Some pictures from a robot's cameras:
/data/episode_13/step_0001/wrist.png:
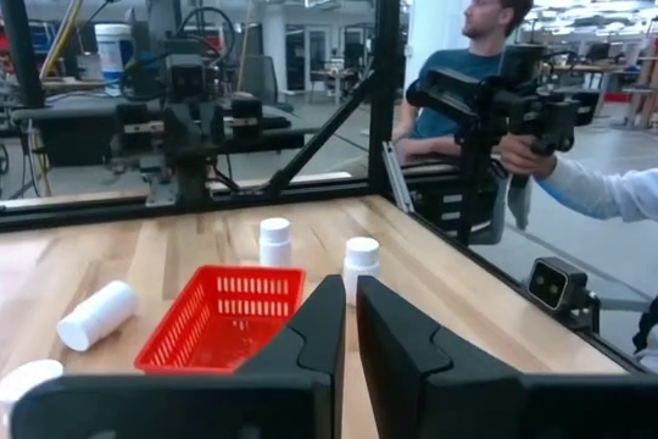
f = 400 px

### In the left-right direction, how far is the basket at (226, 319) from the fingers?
Left 103 mm.

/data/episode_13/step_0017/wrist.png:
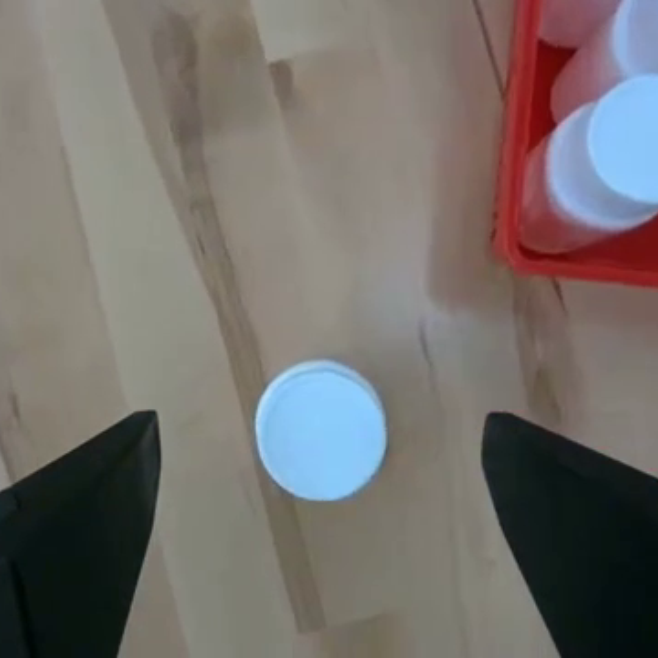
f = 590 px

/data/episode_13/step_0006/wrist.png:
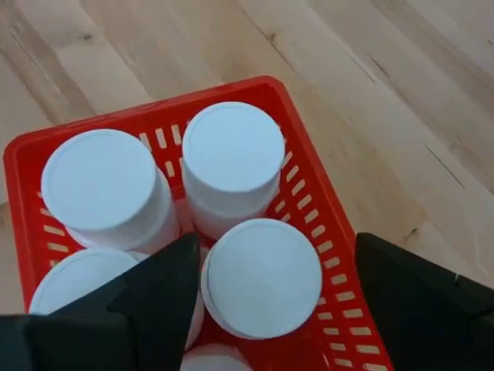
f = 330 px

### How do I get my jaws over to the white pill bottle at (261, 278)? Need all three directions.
Left 6 mm; down 5 mm; back 11 mm.

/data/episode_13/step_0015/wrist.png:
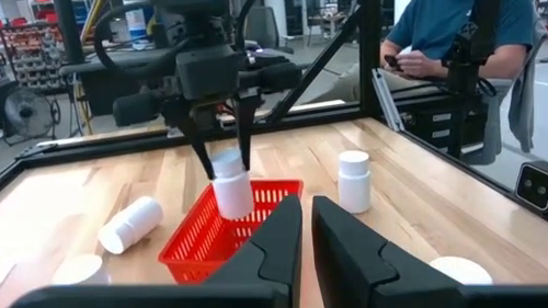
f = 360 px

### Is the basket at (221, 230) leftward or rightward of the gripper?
Left.

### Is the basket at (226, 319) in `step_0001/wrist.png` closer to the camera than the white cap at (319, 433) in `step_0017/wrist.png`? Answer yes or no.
No.

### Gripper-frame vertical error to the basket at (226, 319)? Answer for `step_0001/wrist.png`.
Down 180 mm.

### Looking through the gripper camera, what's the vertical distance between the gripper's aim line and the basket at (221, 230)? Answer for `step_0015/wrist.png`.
Down 176 mm.

